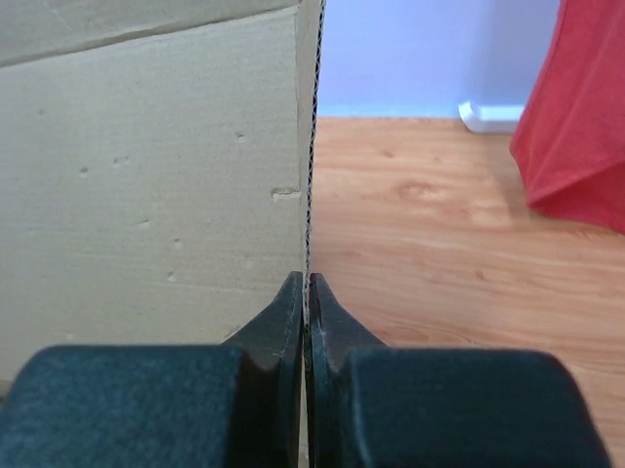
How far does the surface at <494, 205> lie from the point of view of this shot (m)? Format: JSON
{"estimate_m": 0.374}
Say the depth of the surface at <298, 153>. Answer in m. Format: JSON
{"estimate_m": 0.145}
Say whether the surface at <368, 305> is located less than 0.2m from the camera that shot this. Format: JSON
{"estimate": false}
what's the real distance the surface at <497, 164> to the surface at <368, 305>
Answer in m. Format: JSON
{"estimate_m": 0.233}
